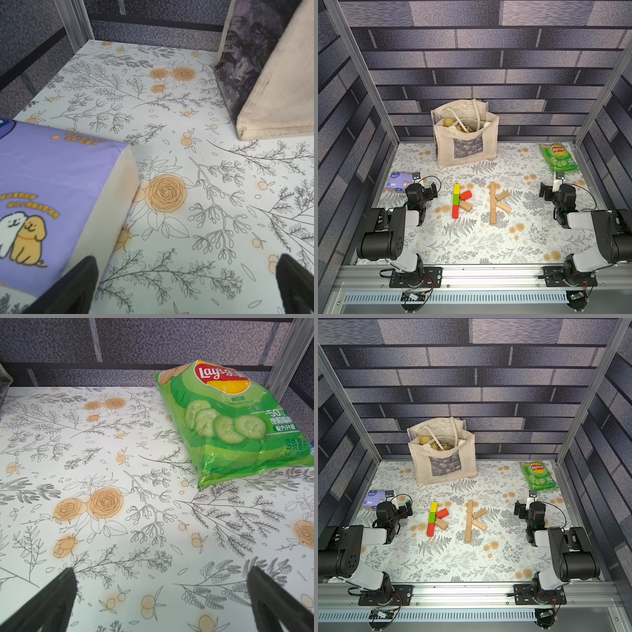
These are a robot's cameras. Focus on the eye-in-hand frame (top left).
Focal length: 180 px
How far the fingers are from the purple tissue pack seen at (3, 195) in mm? Return JSON.
Answer:
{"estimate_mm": 109}
